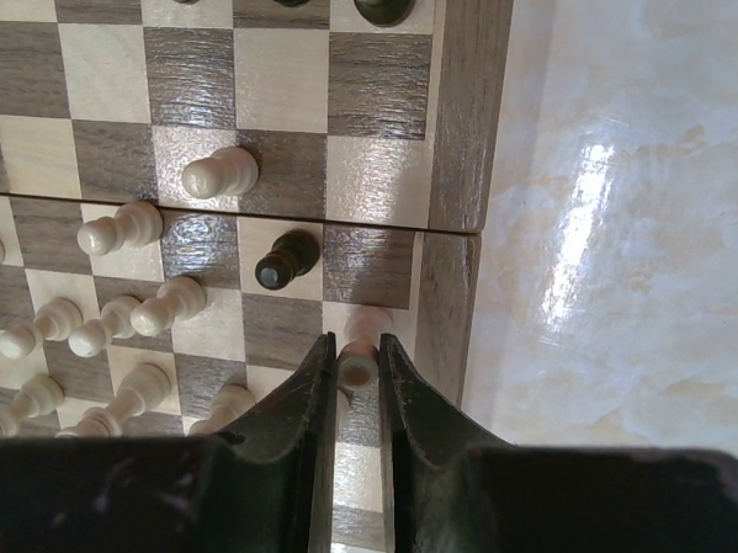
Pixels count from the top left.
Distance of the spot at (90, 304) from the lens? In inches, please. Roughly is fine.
8 in.
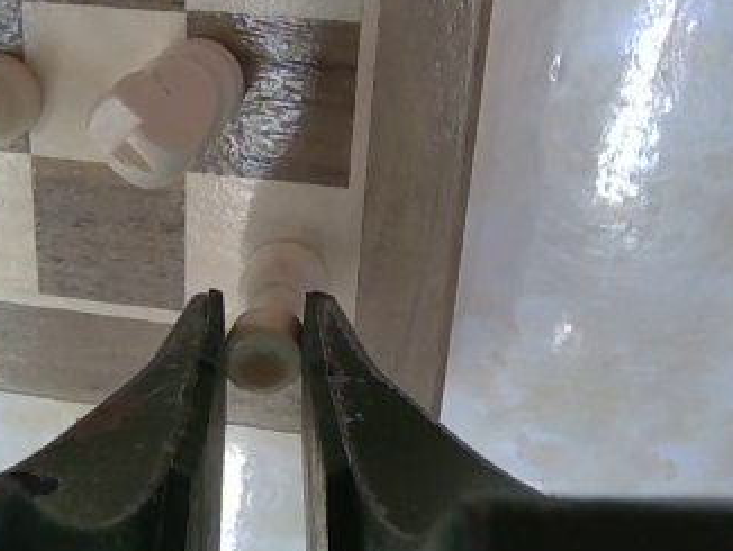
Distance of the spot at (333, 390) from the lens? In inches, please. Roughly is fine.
4 in.
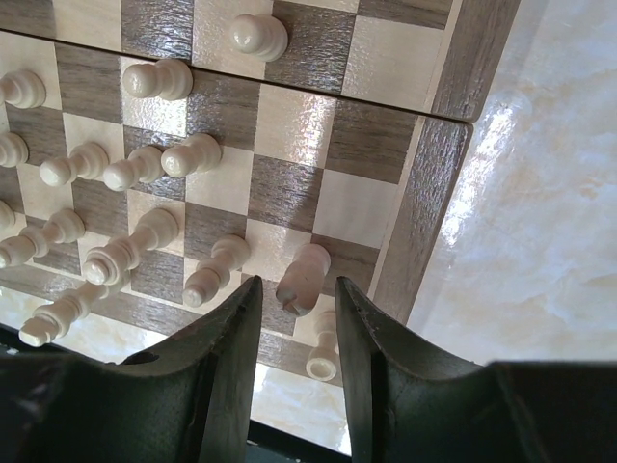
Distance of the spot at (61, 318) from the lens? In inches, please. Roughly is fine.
6 in.
